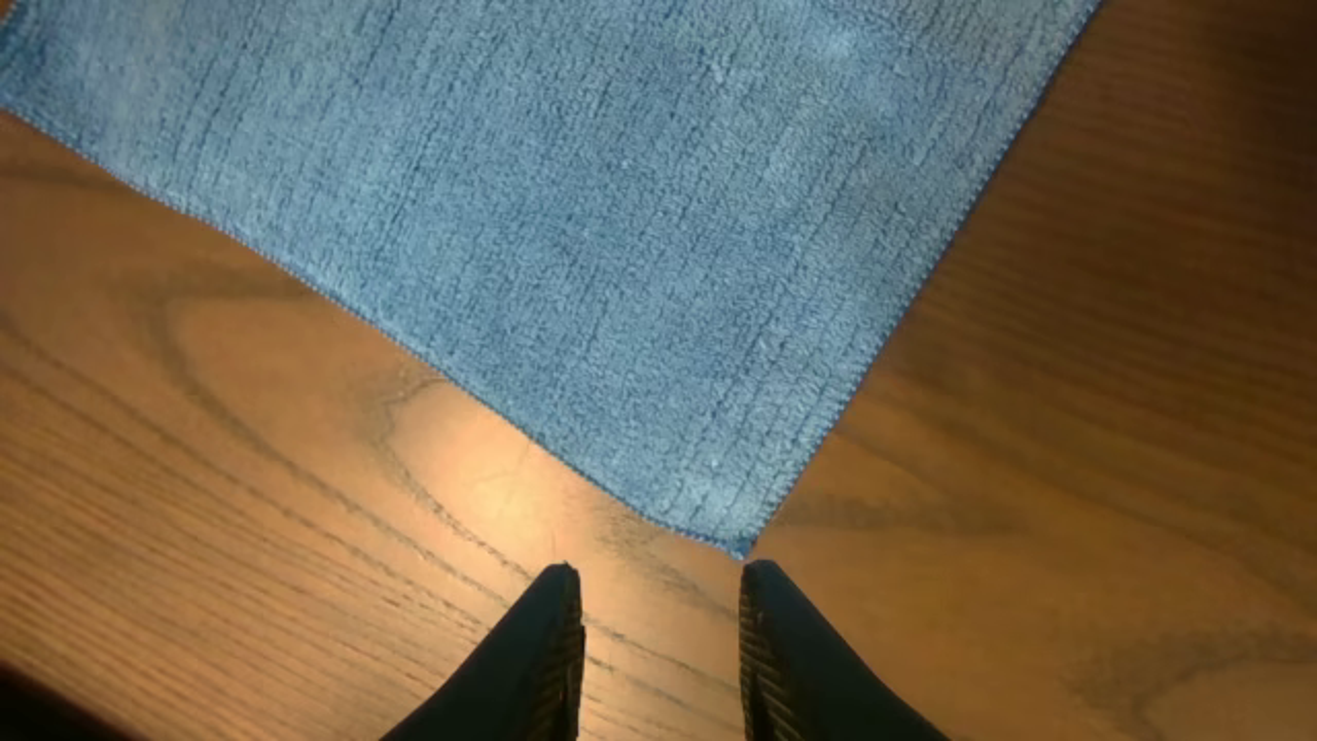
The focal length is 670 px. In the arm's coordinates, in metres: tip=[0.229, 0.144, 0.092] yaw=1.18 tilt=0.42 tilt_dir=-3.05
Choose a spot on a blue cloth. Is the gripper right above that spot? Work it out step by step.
Blue cloth: at (628, 194)
Where the gripper would land: (725, 466)
Gap right in the image ≈ -0.030 m
Gap up in the image ≈ 0.080 m
Image right, in the arm's axes = (cos(yaw), sin(yaw)) = (cos(1.18), sin(1.18)) = (0.381, 0.925)
Image up, in the arm's axes = (-sin(yaw), cos(yaw)) = (-0.925, 0.381)
Move = gap right * image right + gap up * image up = -0.030 * (0.381, 0.925) + 0.080 * (-0.925, 0.381) = (-0.085, 0.003) m
Goal = tip + move = (0.229, 0.144) + (-0.085, 0.003) = (0.144, 0.147) m
Length of the move = sqrt((-0.085)^2 + 0.003^2) = 0.085 m
Lined up (within 0.02 m)? 0.085 >= 0.02, so no
